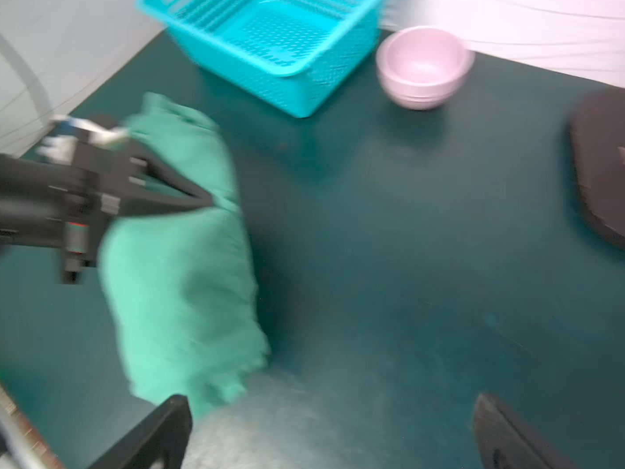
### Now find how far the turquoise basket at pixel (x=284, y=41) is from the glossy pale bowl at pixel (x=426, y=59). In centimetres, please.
about 26.9 cm

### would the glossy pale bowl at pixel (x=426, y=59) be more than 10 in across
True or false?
false

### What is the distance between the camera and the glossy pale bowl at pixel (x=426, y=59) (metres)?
about 0.438 m

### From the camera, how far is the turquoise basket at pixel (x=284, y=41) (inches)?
about 21.8 in

